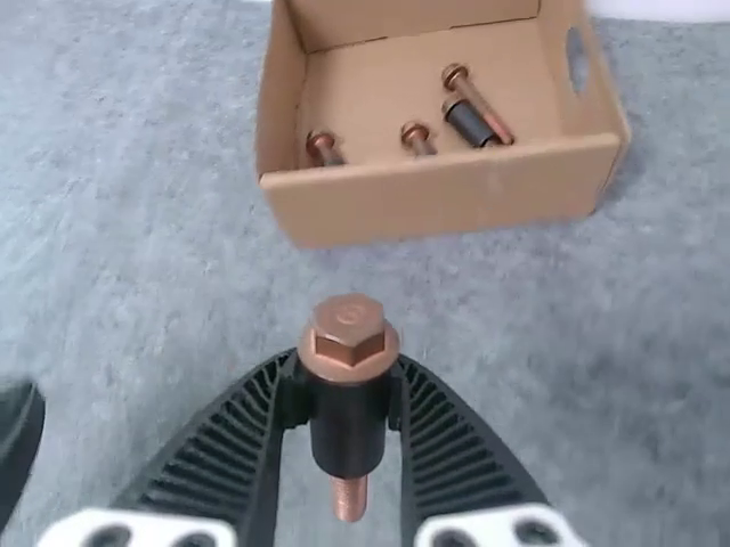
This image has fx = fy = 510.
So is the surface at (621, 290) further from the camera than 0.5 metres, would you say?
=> no
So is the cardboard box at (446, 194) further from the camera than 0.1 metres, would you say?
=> yes
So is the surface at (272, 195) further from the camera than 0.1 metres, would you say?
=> yes
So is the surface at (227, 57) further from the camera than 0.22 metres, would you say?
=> yes
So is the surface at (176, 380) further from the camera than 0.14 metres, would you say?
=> yes
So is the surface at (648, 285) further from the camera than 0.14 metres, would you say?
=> yes
